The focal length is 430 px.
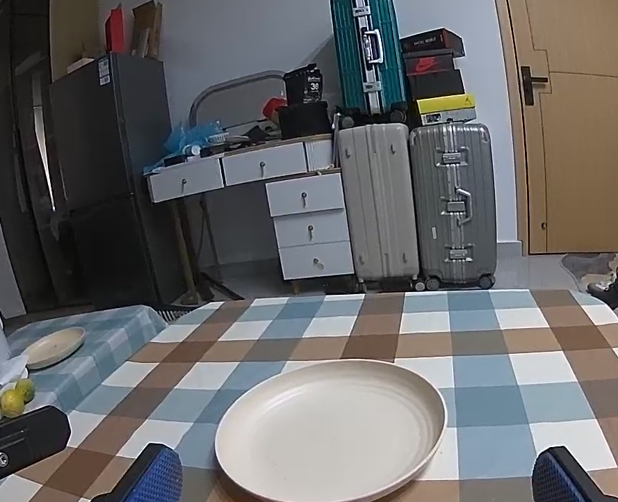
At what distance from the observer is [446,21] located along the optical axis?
267.7 centimetres

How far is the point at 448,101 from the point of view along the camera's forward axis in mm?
2233

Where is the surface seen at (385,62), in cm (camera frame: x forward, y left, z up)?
(215.0, -38.2, 104.7)

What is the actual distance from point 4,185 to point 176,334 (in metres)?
3.538

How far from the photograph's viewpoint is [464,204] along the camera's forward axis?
2.138 metres

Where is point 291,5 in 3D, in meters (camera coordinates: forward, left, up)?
(2.865, 0.181, 1.881)

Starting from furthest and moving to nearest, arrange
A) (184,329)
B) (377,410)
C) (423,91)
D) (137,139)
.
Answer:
(137,139), (423,91), (184,329), (377,410)

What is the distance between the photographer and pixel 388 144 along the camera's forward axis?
7.108ft

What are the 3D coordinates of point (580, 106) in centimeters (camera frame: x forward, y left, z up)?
(260.2, -195.5, 118.7)

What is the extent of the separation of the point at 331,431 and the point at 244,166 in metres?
2.198

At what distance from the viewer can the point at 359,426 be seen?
410mm

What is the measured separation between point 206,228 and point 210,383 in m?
2.830

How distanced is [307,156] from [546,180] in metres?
1.812

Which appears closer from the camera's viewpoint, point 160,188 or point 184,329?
point 184,329

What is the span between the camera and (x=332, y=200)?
7.702 feet

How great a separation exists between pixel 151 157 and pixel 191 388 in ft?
8.984

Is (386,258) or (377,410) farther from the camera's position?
(386,258)

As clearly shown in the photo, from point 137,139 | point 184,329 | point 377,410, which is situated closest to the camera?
point 377,410

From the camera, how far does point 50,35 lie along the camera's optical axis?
2.653 metres

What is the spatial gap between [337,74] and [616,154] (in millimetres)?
2168

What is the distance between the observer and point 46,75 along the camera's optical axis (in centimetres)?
275.3

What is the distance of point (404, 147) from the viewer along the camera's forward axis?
2159 millimetres

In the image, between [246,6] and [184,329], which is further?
[246,6]
